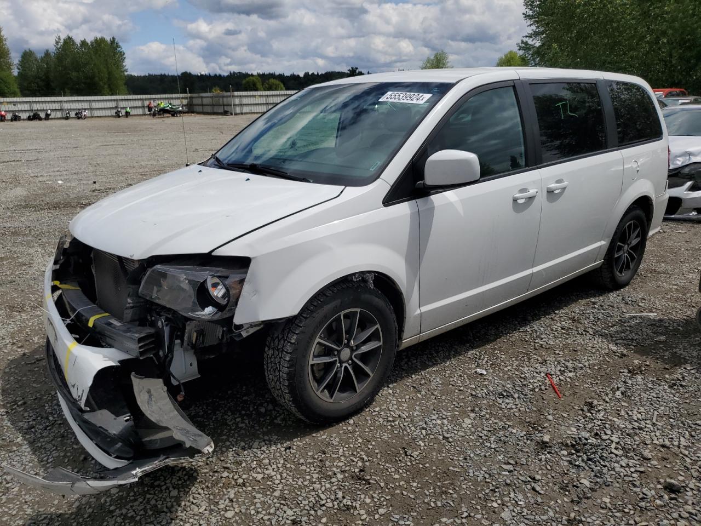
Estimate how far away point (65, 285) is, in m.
3.238
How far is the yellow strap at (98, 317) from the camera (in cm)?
284.4
